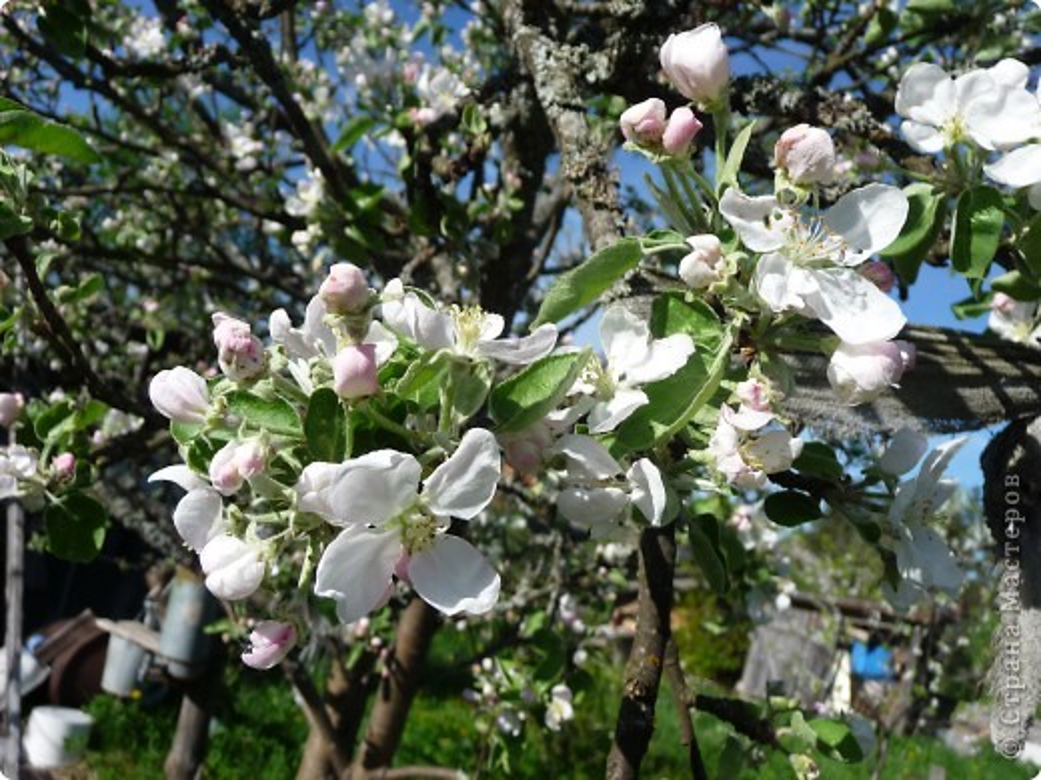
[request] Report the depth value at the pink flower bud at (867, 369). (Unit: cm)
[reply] Estimated at 33 centimeters.
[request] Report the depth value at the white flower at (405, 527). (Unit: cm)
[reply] Estimated at 32 centimeters.
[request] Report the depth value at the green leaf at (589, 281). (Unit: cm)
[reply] Estimated at 33 centimeters.
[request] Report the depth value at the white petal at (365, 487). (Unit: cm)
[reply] Estimated at 30 centimeters.
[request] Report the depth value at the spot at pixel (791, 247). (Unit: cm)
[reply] Estimated at 33 centimeters.
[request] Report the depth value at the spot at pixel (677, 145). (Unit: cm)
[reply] Estimated at 35 centimeters.
